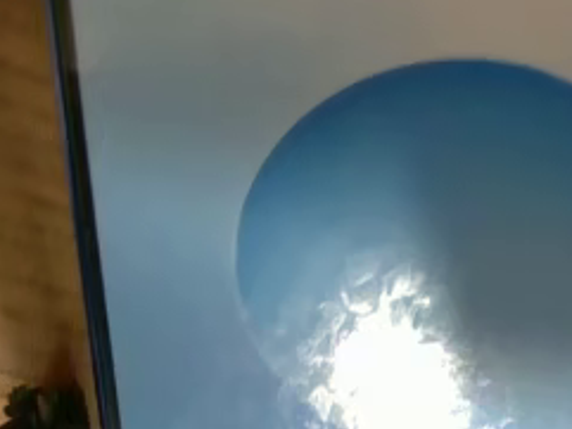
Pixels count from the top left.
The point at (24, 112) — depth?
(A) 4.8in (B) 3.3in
B
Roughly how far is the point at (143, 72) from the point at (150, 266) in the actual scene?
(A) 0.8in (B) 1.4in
A
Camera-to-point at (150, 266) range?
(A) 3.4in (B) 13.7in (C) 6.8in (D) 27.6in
A
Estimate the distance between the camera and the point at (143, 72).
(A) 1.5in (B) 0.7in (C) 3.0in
C
